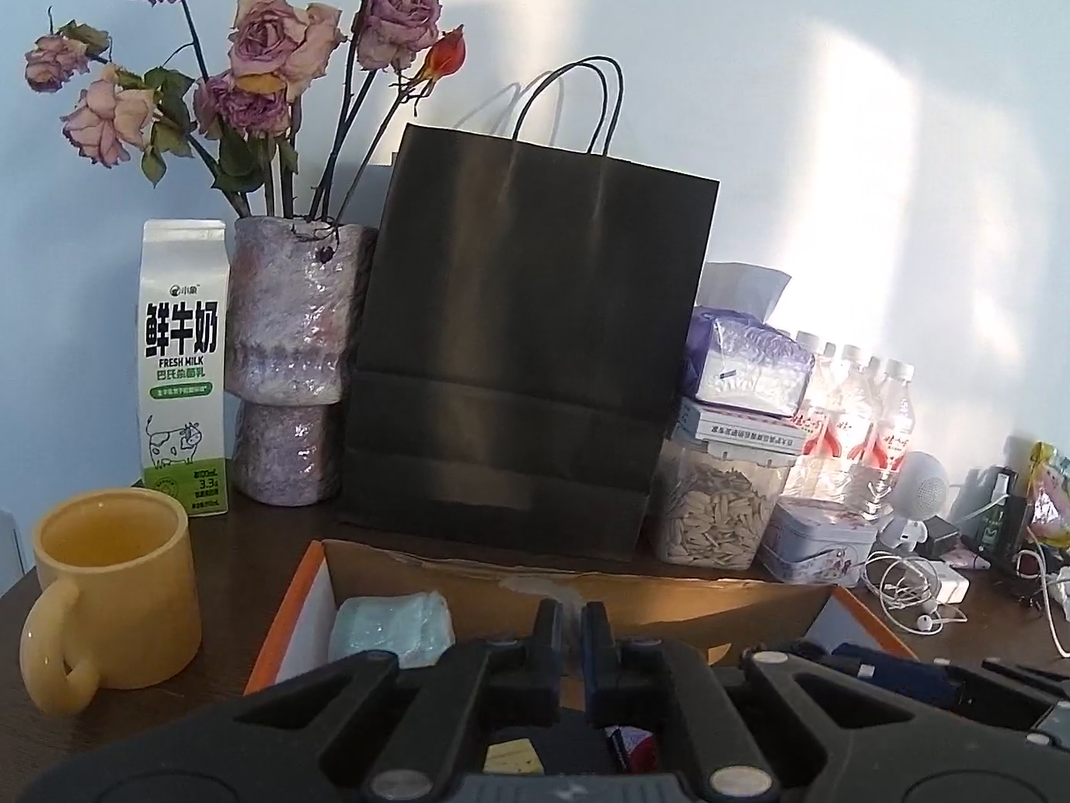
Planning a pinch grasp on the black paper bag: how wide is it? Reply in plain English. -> Around 24.9 cm across.
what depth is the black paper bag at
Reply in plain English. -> Approximately 42.5 cm.
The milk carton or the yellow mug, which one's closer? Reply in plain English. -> Going with the yellow mug.
